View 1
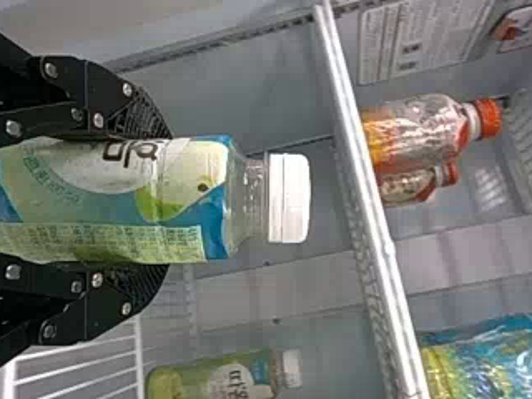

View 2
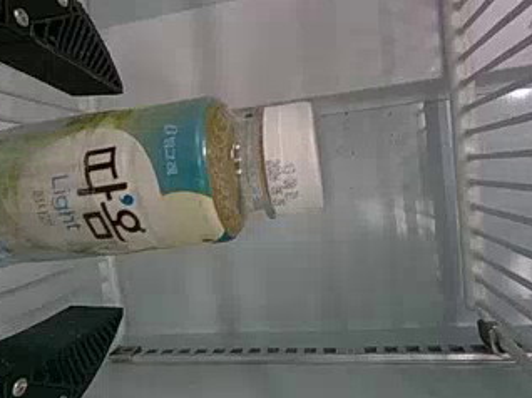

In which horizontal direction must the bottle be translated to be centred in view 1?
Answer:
Right.
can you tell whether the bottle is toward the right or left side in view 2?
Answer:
Left.
